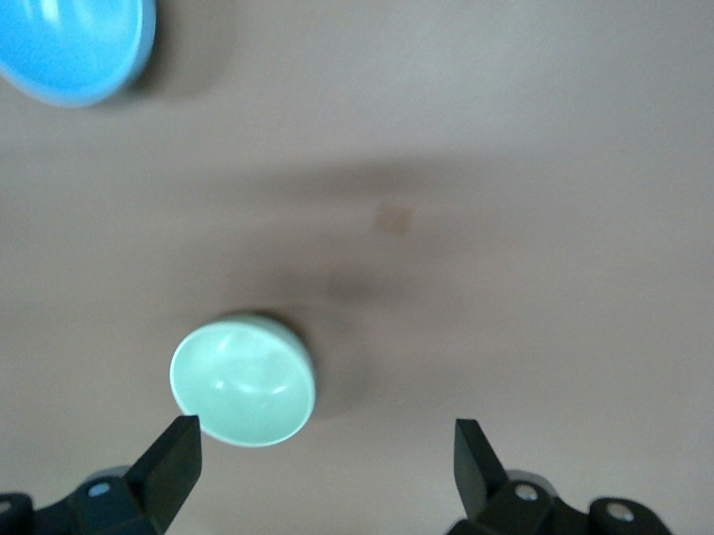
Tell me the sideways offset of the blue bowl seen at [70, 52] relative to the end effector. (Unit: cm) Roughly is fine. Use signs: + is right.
-21
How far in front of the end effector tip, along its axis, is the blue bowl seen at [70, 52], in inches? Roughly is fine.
8
